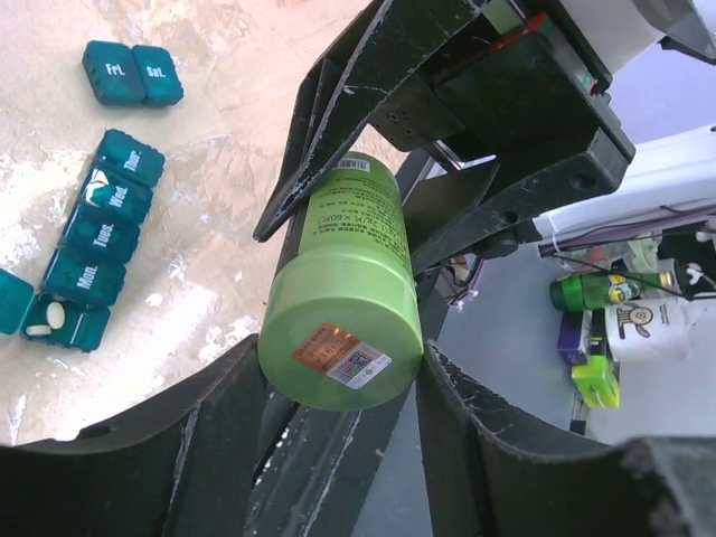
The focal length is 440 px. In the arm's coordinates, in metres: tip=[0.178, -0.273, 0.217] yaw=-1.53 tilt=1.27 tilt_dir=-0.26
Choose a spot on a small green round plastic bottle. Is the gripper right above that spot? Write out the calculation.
Small green round plastic bottle: at (339, 340)
Going straight down, the gripper lands at: (136, 375)
Offset right in the picture ≈ -0.018 m (measured in the arm's xy plane; from this camera angle, the point appears right of the landing spot)
Offset up in the picture ≈ -0.003 m
Picture right, in the arm's axes = (cos(yaw), sin(yaw)) = (cos(-1.53), sin(-1.53)) = (0.041, -0.999)
Picture up, in the arm's axes = (-sin(yaw), cos(yaw)) = (0.999, 0.041)
Move = offset right * picture right + offset up * picture up = -0.018 * (0.041, -0.999) + (-0.003) * (0.999, 0.041) = (-0.004, 0.018) m
New position = tip + move = (0.178, -0.273) + (-0.004, 0.018) = (0.174, -0.255) m
Distance to move = sqrt((-0.004)^2 + 0.018^2) = 0.018 m
Lined up (within 0.02 m)? 0.018 < 0.02, so yes
